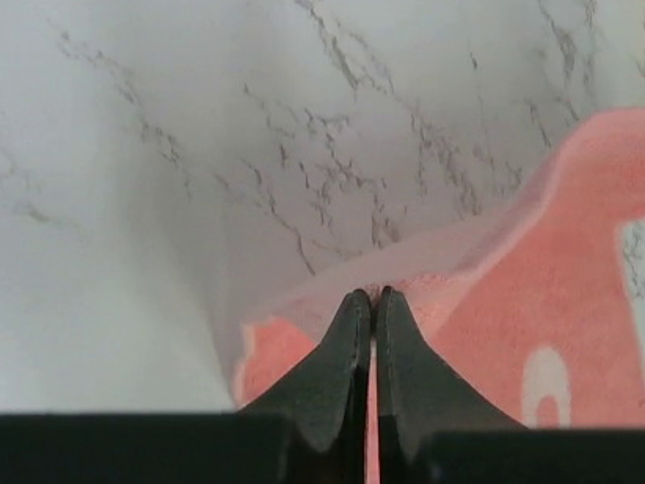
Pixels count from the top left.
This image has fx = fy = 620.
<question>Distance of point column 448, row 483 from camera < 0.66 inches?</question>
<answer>No.</answer>
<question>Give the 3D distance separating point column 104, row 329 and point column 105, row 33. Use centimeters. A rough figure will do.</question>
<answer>12</answer>
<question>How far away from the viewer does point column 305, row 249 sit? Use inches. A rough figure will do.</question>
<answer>11</answer>
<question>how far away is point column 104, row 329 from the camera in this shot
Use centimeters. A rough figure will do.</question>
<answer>26</answer>
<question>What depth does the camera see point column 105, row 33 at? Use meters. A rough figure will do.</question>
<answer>0.26</answer>
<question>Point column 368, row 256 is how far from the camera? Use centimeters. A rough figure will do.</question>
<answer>30</answer>
